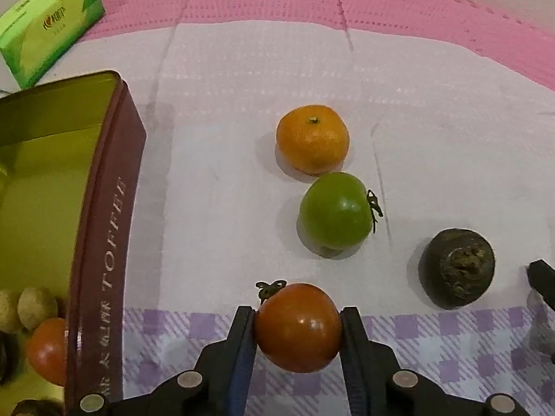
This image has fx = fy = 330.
Of the two ends of the x-interval covering the dark brown fruit near <458, 267> and the red tomato near <299, 328>, which, right or left, is set by the dark brown fruit near <458, 267>?

right

If the robot grabbed the dark brown fruit near <458, 267> when it meant to grab the red tomato near <299, 328>, did it err to the left or right?

right

If this photo were cut into a left photo and a right photo, which one, right or left, would the open toffee tin near <107, 211> mostly fit into?

left

Suppose the image is cut in two down the middle and only the left piece is saved. Is the part of the open toffee tin near <107, 211> in the saved piece?

yes

